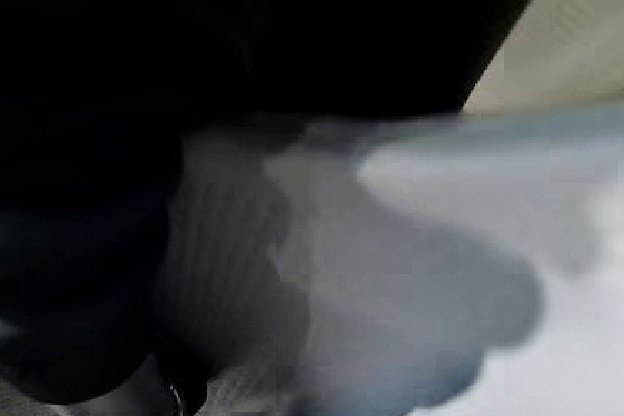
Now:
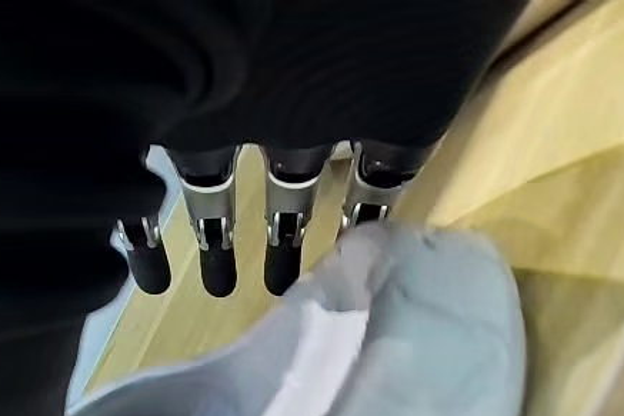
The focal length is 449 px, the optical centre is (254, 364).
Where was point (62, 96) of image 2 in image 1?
on the gripper
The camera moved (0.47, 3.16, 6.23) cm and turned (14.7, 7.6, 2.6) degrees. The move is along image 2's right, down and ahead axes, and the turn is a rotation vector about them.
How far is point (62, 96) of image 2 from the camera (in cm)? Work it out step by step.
In image 1: it moves with the camera, so can't triangulate
Estimated depth ≈ 4.5 cm
